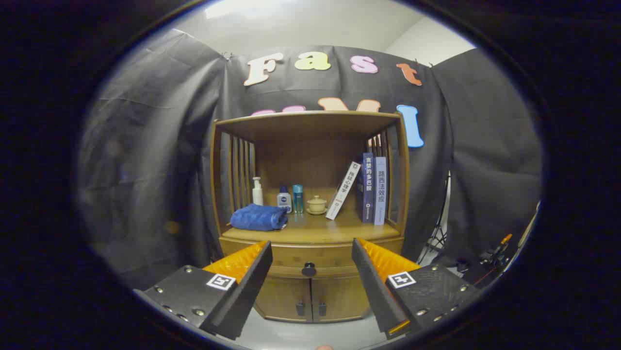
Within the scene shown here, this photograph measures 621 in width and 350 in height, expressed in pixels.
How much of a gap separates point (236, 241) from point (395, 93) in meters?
1.26

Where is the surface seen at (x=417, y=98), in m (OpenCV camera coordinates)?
(0.739, -0.678, 0.810)

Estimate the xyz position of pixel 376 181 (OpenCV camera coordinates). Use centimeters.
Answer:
(19.5, -0.1, 47.6)

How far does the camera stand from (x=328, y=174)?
28.33 inches

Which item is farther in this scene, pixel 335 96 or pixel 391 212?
pixel 335 96

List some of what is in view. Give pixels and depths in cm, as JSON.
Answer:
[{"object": "folded blue towel", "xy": [258, 217], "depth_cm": 45.6}, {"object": "drawer", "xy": [310, 262], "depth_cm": 38.3}, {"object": "small lidded cup", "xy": [317, 204], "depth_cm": 62.7}, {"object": "countertop", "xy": [310, 232], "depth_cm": 46.3}]

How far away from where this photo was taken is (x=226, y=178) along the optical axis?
2.489ft

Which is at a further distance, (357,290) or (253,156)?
(253,156)

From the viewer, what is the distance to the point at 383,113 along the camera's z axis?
38.2cm

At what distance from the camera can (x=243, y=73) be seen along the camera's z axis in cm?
82.1

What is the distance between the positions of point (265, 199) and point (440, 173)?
104.9cm

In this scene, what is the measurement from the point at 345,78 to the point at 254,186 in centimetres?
94.8

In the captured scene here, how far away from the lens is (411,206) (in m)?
0.78

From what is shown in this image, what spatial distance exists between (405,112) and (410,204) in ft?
2.06

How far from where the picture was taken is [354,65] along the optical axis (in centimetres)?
85.4

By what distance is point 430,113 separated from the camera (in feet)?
2.56

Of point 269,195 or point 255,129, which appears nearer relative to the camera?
point 255,129

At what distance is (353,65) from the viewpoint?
85.4 centimetres
